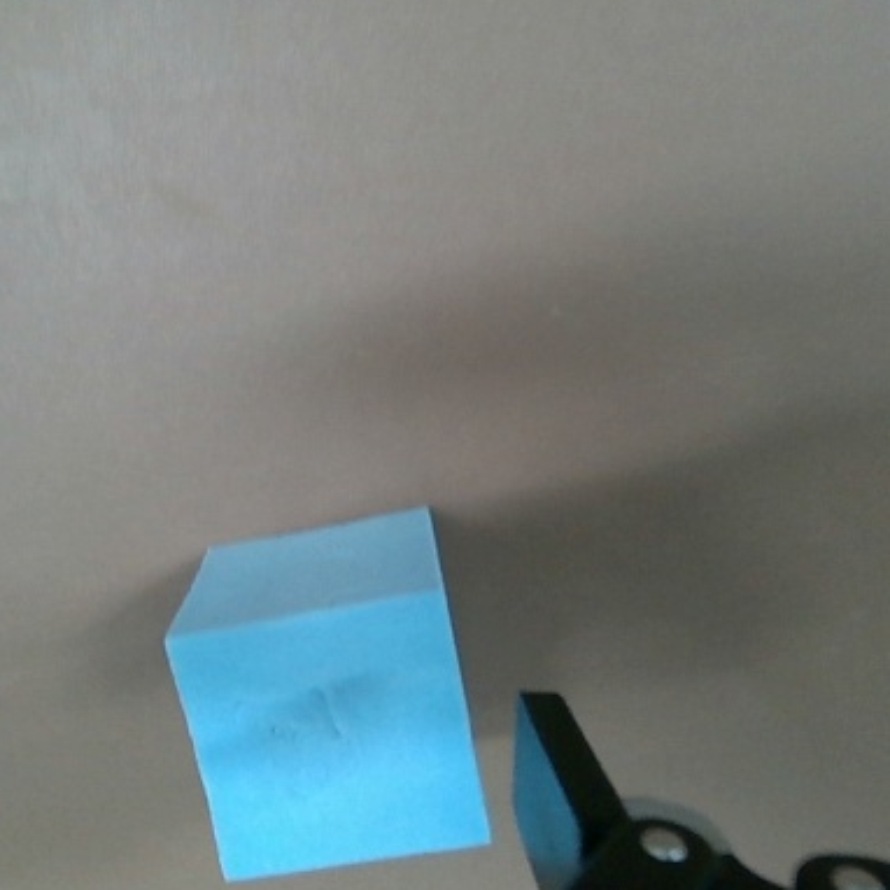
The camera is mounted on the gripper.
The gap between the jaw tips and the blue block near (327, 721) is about 0.022 m.
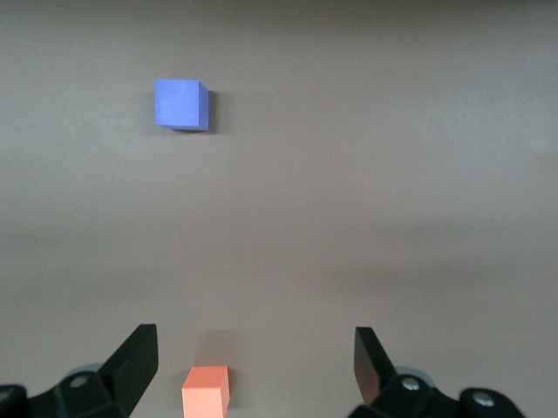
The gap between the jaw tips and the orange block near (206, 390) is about 0.434 m.
